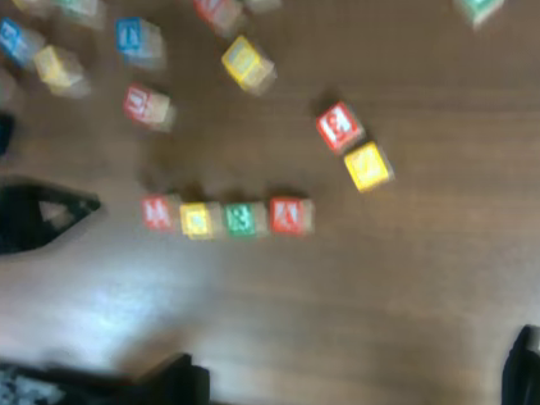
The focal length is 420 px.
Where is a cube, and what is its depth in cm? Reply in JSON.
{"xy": [292, 209], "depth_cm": 38.9}
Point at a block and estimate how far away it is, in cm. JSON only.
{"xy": [369, 168], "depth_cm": 36.4}
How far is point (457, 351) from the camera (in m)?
0.39
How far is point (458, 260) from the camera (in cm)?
37.9
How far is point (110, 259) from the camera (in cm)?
50.9
